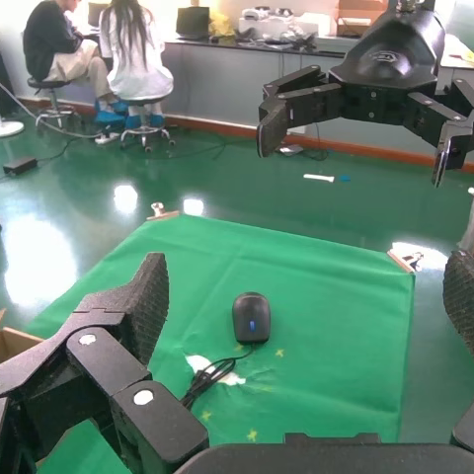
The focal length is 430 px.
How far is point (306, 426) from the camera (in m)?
0.566
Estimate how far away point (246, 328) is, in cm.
66.7
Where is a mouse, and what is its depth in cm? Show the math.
Pixel: (250, 317)
Opposite edges: (251, 292), (251, 344)
Size in pixels = 344 - 292 = 52 px
True size ~ 8.1 cm
Depth = focal length * true size / size in pixels = 430 * 8.1 / 52 = 67.0 cm
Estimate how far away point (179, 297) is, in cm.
76.3
